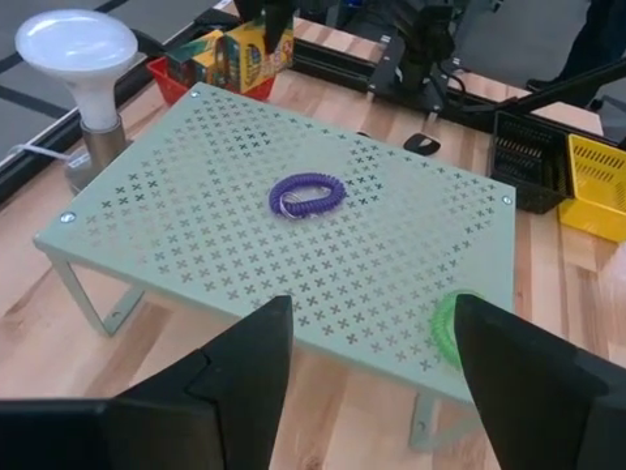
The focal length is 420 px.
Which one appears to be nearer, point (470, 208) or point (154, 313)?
point (470, 208)

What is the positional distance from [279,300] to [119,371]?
12.78 inches

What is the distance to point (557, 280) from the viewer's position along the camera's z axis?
493 mm

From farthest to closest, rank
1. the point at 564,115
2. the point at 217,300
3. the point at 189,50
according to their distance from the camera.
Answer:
1. the point at 564,115
2. the point at 189,50
3. the point at 217,300

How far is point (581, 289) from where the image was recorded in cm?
48.9

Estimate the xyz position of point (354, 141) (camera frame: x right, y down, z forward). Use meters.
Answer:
(0.039, -0.086, 0.391)

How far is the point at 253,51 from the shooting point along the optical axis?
52.7cm

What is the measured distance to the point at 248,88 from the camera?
559mm

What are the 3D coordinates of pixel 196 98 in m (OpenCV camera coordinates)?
(-0.107, -0.126, 0.399)

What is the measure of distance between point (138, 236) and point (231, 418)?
25.5 centimetres

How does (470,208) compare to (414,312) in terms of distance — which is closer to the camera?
(414,312)

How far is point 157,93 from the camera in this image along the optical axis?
0.62 m

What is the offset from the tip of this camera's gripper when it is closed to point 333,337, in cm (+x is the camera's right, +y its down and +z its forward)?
(-0.4, 4.4, 15.4)

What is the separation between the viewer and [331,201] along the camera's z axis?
12.89 inches

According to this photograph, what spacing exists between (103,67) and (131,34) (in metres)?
0.05

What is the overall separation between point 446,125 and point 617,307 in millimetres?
360

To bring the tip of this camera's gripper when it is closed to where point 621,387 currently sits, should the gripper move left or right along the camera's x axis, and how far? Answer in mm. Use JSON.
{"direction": "right", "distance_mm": 27}

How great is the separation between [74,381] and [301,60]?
58.2cm

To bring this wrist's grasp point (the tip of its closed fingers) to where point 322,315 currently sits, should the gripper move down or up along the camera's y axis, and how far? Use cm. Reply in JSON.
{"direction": "down", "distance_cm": 3.1}

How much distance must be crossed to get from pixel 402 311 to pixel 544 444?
214mm

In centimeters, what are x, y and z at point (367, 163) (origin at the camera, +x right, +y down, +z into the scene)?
(4.8, -6.3, 37.2)

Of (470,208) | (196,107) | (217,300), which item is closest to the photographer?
(217,300)

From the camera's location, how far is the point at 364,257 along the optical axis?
0.30m

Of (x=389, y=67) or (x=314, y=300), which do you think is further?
(x=389, y=67)

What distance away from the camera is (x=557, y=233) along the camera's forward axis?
21.55 inches

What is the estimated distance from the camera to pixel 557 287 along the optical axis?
19.13 inches

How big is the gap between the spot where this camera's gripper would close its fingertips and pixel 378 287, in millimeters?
184
